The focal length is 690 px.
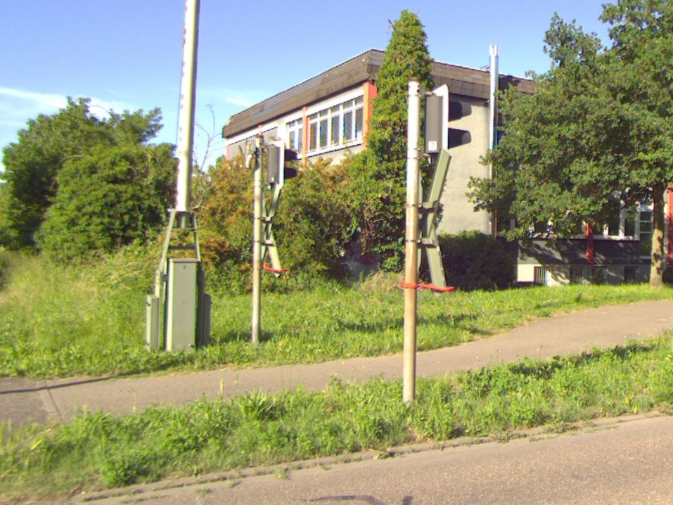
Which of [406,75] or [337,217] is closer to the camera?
[406,75]

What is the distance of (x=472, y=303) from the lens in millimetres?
14894

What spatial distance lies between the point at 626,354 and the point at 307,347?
4234mm

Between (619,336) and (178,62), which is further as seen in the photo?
(619,336)

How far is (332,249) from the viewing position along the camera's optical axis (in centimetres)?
2038

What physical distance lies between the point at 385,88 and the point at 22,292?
10.8m

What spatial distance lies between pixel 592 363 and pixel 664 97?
1313 centimetres

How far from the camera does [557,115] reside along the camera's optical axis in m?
21.2

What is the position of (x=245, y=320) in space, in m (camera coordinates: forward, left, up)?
(12.26, 1.53, -1.12)

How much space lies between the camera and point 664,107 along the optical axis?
19.0 meters

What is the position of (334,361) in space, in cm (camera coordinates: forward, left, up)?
(903, 1, -134)

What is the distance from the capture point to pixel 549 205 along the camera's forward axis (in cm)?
2096

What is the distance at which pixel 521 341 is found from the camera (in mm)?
10679

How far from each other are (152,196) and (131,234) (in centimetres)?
126

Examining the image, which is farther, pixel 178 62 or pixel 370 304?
pixel 370 304

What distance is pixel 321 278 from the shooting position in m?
19.0

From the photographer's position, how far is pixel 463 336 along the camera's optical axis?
1128 centimetres

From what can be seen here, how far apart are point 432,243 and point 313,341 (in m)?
4.45

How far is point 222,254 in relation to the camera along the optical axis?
19.5 m

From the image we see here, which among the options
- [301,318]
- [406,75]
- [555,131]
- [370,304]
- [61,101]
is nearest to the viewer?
[406,75]

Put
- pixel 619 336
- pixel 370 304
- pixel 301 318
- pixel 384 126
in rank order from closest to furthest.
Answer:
pixel 619 336 → pixel 301 318 → pixel 370 304 → pixel 384 126

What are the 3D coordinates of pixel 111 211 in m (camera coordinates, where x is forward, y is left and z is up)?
(21.63, 6.60, 1.18)

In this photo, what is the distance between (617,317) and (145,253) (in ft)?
44.0
